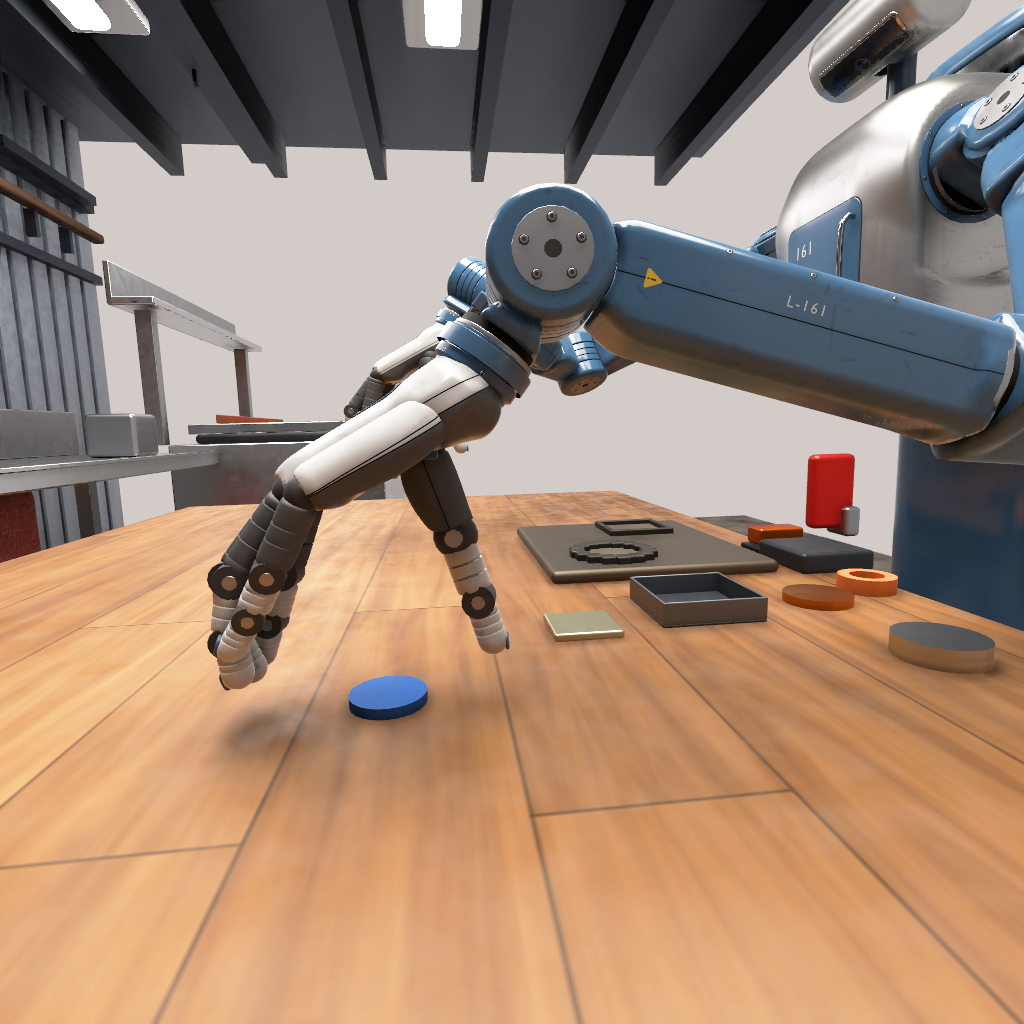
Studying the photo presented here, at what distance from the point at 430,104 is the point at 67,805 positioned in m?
4.829

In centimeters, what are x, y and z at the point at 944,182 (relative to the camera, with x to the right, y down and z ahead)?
(55.8, -42.5, 76.4)

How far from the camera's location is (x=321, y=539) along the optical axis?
3.609 ft

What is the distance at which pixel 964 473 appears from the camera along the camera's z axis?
37.74 inches

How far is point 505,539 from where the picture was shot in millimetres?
1052

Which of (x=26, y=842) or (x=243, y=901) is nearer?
(x=243, y=901)

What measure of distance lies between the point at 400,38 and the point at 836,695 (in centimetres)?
422.3

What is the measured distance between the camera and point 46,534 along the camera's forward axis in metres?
3.765

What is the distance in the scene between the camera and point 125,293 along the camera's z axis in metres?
2.874

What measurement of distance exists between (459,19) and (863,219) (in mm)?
2642

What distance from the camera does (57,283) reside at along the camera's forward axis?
3995mm

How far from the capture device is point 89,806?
12.41 inches

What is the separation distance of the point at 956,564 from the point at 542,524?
0.715 meters

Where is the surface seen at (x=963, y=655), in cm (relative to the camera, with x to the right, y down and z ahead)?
(34.3, 10.9, 44.9)

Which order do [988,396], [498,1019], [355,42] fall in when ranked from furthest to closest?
[355,42] > [988,396] > [498,1019]

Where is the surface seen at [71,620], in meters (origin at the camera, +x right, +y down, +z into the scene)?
(-0.479, 0.118, 0.643)

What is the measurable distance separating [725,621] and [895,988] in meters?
0.385

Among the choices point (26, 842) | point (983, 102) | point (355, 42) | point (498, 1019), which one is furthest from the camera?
point (355, 42)

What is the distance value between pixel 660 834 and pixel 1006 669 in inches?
14.10

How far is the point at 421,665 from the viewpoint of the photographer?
1.621ft

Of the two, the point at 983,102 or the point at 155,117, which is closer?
the point at 983,102

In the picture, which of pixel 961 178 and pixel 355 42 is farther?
pixel 355 42

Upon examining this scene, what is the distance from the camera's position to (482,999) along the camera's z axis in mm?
203
